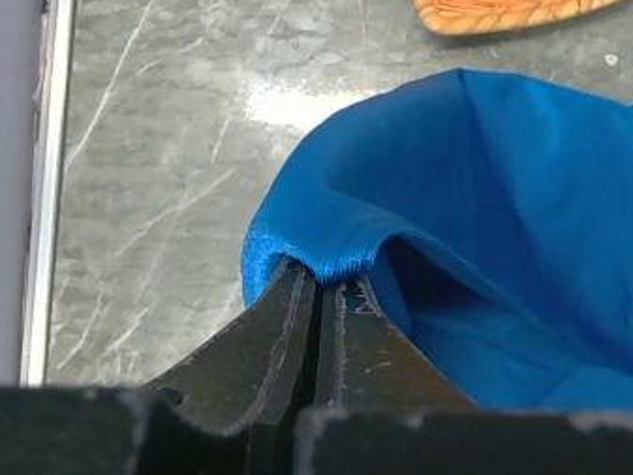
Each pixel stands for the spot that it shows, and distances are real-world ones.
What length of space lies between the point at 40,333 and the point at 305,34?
0.249 meters

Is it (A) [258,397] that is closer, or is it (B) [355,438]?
(B) [355,438]

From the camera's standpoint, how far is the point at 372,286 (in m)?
0.120

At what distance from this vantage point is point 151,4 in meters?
0.444

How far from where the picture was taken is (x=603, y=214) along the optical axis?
1.287 feet

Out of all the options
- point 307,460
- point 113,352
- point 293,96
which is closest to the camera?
point 307,460

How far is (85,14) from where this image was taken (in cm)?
44.9

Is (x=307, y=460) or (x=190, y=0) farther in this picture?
(x=190, y=0)

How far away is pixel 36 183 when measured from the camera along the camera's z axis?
0.477 metres

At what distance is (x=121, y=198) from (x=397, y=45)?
0.632 feet

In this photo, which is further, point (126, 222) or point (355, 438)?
point (126, 222)

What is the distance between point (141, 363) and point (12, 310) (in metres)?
0.096

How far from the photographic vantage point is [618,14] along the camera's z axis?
1.353 feet

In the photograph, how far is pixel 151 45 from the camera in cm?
44.7

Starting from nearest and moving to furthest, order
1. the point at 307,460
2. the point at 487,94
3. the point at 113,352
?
the point at 307,460
the point at 487,94
the point at 113,352

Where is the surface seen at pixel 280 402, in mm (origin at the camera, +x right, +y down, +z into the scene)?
(-3, 16, 74)

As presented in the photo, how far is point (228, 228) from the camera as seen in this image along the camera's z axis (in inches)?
17.85

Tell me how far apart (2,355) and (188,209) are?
155 millimetres

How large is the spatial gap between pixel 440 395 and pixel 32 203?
0.485m

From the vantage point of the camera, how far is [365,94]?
1.426 feet

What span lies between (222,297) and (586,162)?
228 millimetres

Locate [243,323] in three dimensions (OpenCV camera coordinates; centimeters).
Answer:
(-1.0, 1.1, 10.1)

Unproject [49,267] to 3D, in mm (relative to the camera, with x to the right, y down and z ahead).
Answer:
(-166, 18, 471)
